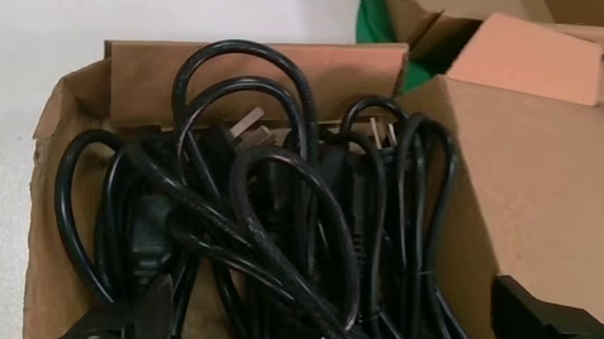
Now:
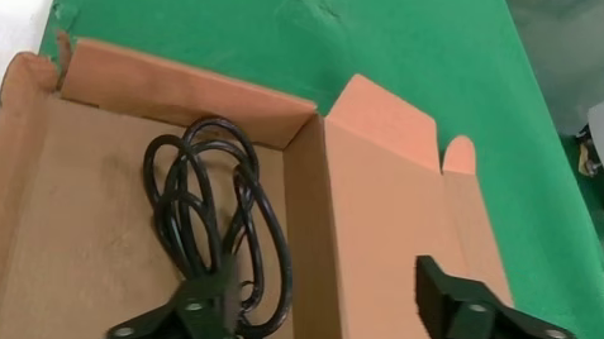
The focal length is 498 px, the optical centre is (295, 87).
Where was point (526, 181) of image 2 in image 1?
out of view
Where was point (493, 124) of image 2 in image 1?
out of view
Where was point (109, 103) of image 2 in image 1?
out of view
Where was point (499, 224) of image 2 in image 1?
out of view
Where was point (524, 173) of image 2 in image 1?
out of view
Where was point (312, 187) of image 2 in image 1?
out of view
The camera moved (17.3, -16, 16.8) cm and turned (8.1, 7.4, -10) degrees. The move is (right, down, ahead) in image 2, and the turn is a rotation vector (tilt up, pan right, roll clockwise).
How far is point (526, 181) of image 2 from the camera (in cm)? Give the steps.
In image 1: out of view, so can't triangulate
Depth ≈ 54.6 cm
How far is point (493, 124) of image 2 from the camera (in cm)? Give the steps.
In image 1: out of view, so can't triangulate
Depth ≈ 57.2 cm
